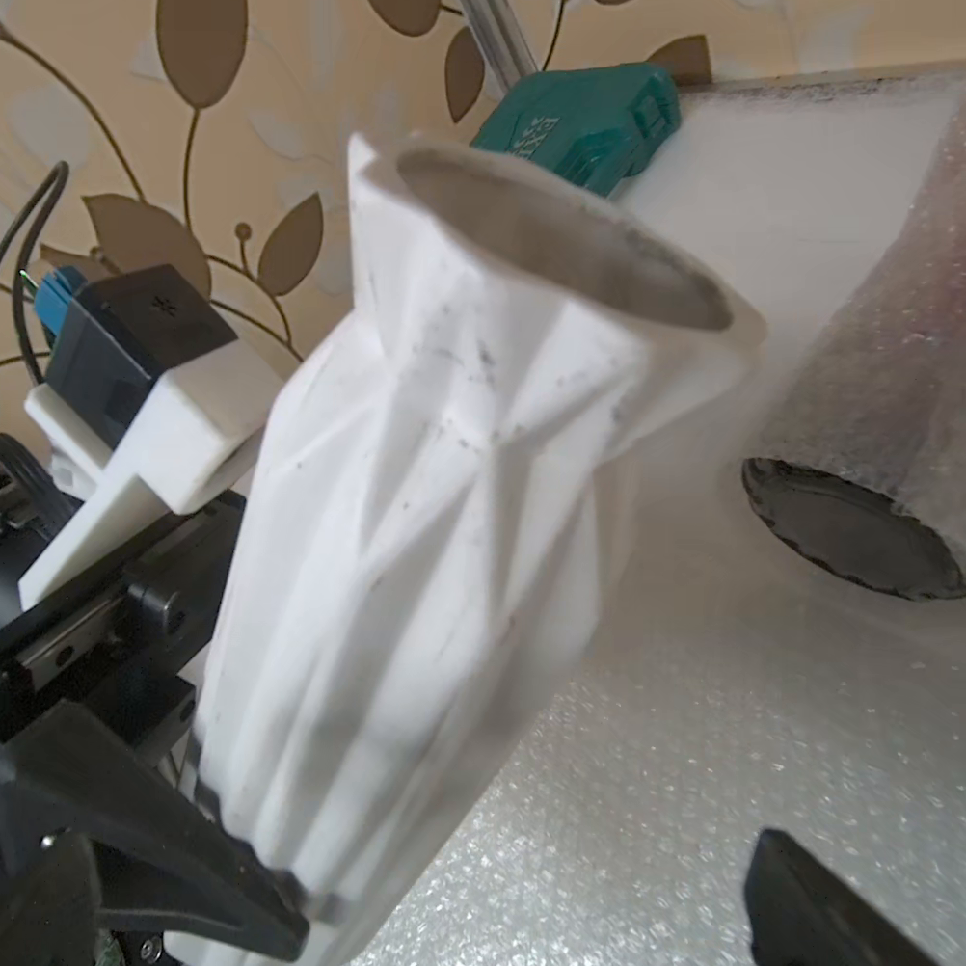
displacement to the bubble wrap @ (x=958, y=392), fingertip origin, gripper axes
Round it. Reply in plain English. 0.21 m right, 0.01 m up and 0.18 m forward from the fingertips.
